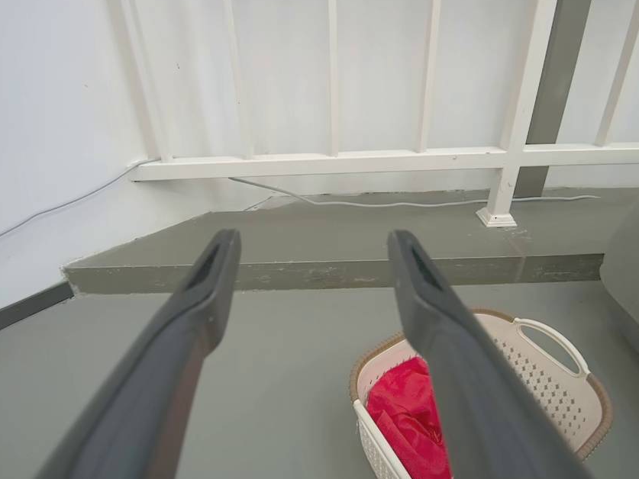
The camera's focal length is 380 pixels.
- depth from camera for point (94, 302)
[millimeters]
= 837
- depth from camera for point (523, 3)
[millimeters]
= 778
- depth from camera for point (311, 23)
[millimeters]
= 731
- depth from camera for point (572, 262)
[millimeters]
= 828
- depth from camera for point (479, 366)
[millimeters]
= 71
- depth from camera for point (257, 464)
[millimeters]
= 544
